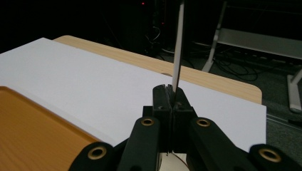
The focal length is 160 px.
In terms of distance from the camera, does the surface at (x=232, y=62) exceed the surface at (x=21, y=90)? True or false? true
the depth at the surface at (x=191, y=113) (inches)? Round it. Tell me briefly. Maybe 3 in.
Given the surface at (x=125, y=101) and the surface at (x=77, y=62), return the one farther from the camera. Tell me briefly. Probably the surface at (x=77, y=62).
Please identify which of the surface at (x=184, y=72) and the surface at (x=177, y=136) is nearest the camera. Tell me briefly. Closer: the surface at (x=177, y=136)
